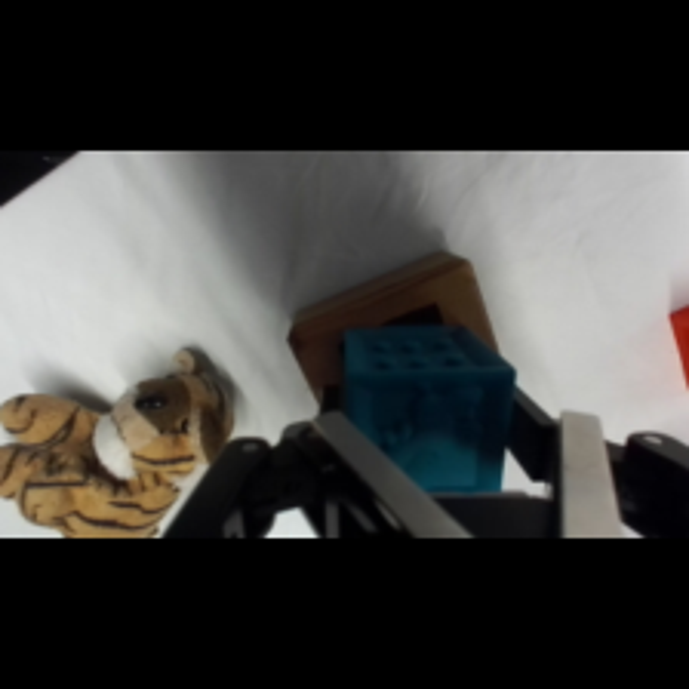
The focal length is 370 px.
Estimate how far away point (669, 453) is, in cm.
9.6
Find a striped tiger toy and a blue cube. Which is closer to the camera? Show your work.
Striped tiger toy: at (72, 469), depth ≈ 17.2 cm
Blue cube: at (435, 401), depth ≈ 11.9 cm
Depths: 11.9 < 17.2
Closer to the camera: blue cube
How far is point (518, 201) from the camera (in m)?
0.183
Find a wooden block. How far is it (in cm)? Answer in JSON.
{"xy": [447, 284], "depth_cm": 16.0}
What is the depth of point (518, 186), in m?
0.181
